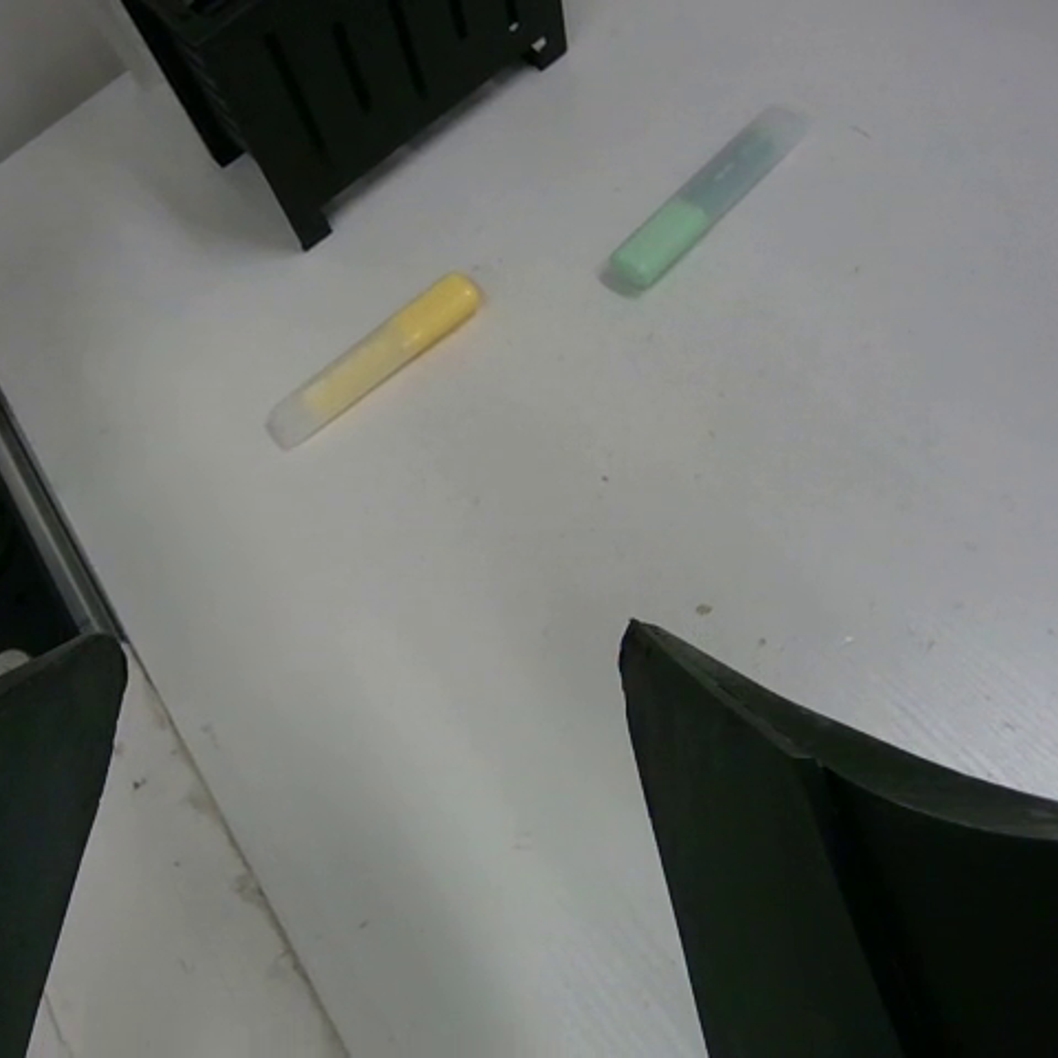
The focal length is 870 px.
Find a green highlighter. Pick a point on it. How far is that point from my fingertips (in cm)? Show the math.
Where the fingertips would meet: at (370, 648), depth ≈ 14.9 cm
Green highlighter: at (706, 199), depth ≈ 40.3 cm
Forward = object depth - fingertip depth = 40.3 - 14.9 = 25.4 cm
Right of the fingertips ≈ 14.7 cm
Down from the fingertips ≈ -17.6 cm
Straight-line distance = √(forward² + right² + down²) = √(25.4² + 14.7² + (-17.6)²) = 34.2 cm
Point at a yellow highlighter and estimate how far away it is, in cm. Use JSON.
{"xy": [375, 360], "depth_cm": 41.9}
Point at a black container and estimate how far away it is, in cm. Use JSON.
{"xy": [353, 56], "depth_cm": 41.0}
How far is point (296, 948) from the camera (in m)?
0.331
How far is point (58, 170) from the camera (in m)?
0.570
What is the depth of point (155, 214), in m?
0.525
